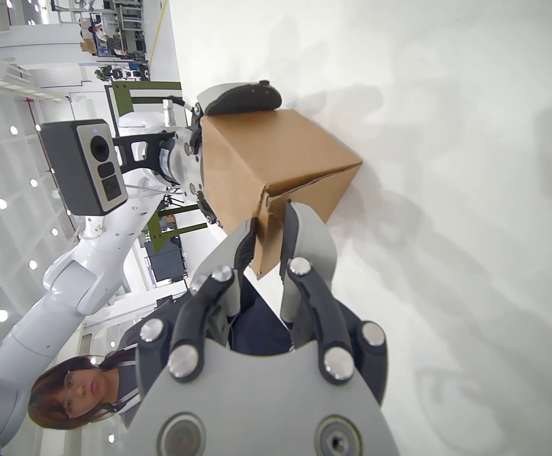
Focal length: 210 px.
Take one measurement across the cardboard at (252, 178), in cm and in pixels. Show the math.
Real size ≈ 10.7 cm
Edge pixels: (214, 212), (316, 125)
Apparent size = sqrt((316 - 214)^2 + (212 - 125)^2) = 134 px
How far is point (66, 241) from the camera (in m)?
5.318
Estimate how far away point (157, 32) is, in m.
3.076
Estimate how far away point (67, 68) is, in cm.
445.3
